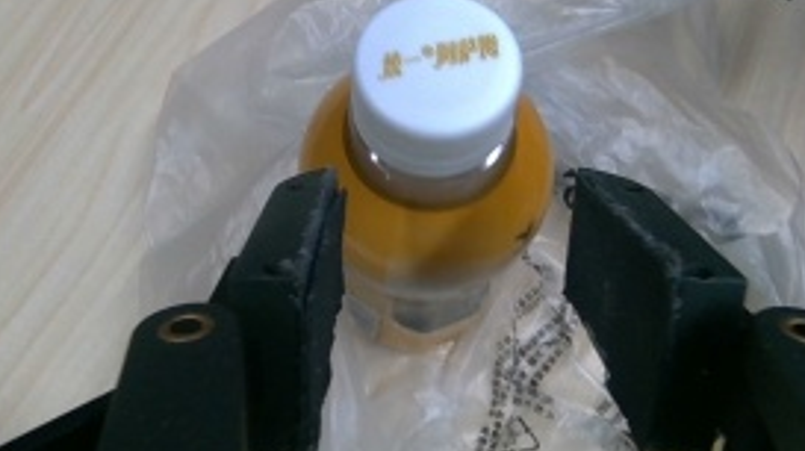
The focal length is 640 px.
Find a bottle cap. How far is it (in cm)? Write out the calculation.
Location: (437, 63)
Edges: (352, 84), (520, 84)
Span in the image = 520 - 352 = 168 px
Real span: about 2.9 cm
Distance = focal length * real span / span in the image = 640 * 2.9 / 168 = 11.0 cm
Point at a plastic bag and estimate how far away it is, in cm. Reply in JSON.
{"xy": [476, 437], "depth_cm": 23.8}
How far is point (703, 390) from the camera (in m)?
0.074
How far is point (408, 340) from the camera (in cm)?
22.8
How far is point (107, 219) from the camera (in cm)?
27.6
